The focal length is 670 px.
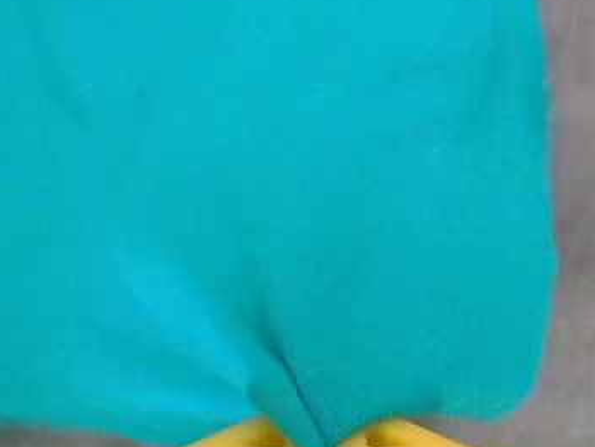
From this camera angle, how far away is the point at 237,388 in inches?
9.41

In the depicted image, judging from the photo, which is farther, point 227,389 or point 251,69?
point 251,69

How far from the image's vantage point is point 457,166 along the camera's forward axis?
256 millimetres

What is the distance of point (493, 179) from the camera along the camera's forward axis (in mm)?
255

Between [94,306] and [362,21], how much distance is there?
0.521 ft

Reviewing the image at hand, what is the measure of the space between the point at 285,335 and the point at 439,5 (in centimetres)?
15.2

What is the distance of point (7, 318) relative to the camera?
261mm

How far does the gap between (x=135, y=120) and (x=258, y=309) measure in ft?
0.317

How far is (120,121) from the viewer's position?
280 millimetres

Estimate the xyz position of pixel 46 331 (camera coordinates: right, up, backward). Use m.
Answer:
(-0.094, -0.040, -0.257)

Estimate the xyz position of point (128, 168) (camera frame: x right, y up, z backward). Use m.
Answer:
(-0.068, 0.023, -0.273)

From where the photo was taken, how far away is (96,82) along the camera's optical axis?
0.288m

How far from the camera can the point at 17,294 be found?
0.865 ft

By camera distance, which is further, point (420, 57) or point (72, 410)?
point (420, 57)

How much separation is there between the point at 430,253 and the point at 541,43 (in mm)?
105

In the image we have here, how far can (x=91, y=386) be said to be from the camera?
24.8 centimetres

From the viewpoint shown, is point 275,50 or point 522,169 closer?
point 522,169

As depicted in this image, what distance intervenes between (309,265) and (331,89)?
74 mm

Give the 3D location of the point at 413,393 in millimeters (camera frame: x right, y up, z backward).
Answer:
(41, -60, -238)

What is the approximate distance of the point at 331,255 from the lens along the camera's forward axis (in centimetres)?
25.2

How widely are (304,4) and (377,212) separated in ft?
0.332
